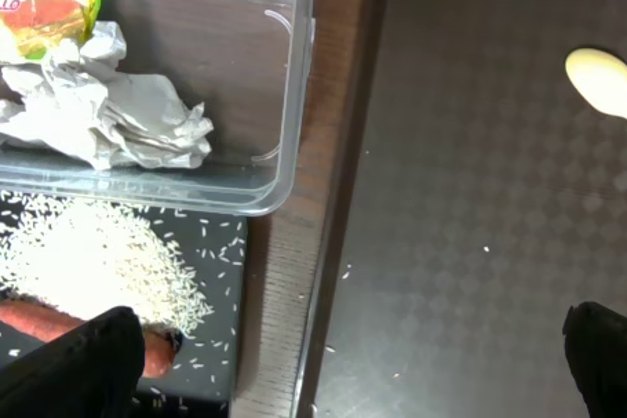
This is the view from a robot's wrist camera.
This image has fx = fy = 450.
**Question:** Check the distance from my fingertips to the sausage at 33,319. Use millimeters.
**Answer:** 315 millimetres

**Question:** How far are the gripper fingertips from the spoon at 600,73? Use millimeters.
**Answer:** 280 millimetres

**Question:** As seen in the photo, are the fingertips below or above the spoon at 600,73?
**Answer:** below

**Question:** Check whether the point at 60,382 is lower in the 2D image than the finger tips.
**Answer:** yes

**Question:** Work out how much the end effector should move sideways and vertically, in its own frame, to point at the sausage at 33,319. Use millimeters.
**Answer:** left 221 millimetres, down 158 millimetres

